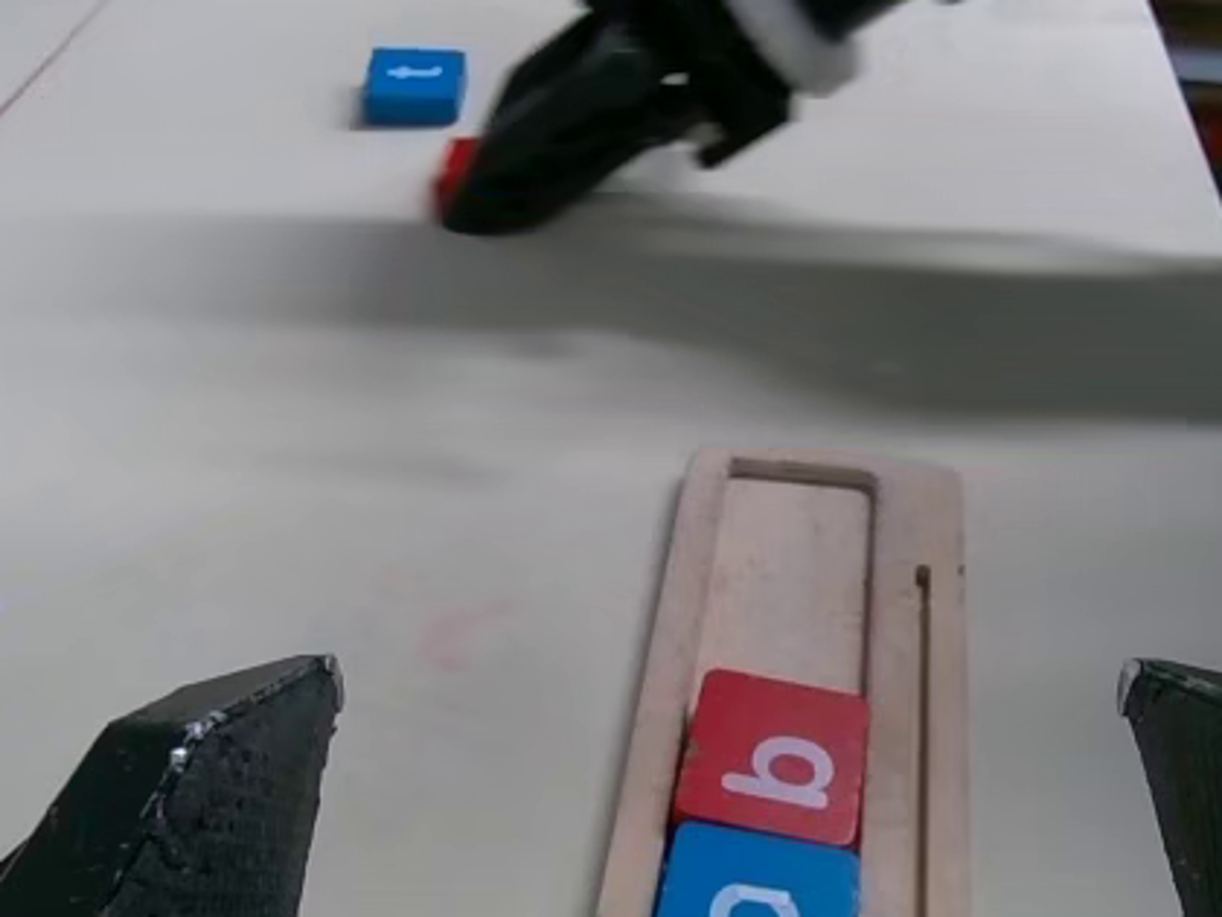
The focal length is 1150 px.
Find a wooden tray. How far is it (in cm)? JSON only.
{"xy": [813, 566], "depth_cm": 24.2}
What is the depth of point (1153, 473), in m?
0.264
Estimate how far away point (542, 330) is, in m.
0.294
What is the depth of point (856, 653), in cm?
22.8
